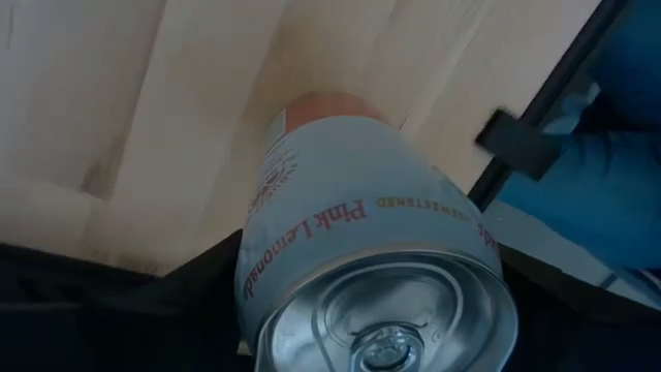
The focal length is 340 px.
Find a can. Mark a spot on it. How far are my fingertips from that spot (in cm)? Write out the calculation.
Where the fingertips would meet: pixel (363, 247), depth ≈ 11.0 cm
Can: pixel (373, 293), depth ≈ 6.9 cm
Ahead = object depth − fingertip depth = 6.9 − 11.0 = -4.1 cm
Right of the fingertips ≈ -0.2 cm
Down from the fingertips ≈ 0.3 cm
Distance = √(ahead² + right² + down²) = √((-4.1)² + (-0.2)² + 0.3²) = 4.1 cm
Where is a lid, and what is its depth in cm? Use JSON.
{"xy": [409, 311], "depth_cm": 7.2}
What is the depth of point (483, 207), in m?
0.226
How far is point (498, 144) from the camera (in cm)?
20.8
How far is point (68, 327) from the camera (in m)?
0.036
